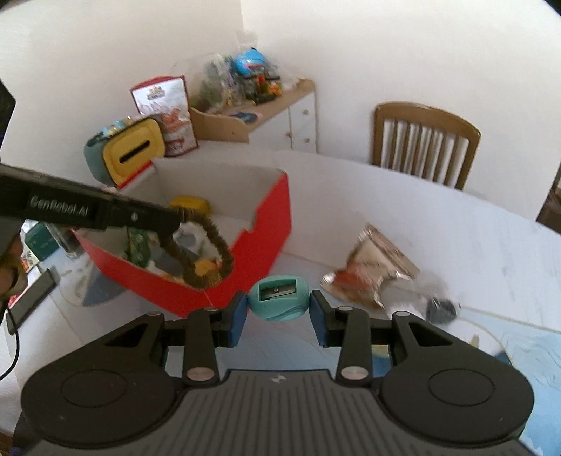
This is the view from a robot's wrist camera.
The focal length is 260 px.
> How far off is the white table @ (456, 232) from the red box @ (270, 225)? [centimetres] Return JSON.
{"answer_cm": 32.4}
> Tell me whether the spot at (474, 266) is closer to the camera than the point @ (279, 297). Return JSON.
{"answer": false}
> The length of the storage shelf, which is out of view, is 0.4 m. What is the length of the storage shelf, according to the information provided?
The storage shelf is stated to be 0.4 m long.
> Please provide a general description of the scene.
The view shows a pale tabletop with a red-sided container holding various items, and crumpled packaging lying nearby. Black robotic equipment enters from the left and from the bottom of the view. A wooden seat with a slatted back and a cabinet with a wooden top stand in the background against pale walls.
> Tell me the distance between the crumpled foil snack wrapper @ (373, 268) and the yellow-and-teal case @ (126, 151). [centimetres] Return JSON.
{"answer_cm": 58.2}
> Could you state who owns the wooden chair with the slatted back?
The photo does not show who owns the chair, so I cannot tell.
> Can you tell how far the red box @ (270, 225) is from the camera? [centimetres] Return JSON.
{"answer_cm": 33.4}
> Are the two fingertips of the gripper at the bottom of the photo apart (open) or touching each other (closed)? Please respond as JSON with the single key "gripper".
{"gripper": "open"}
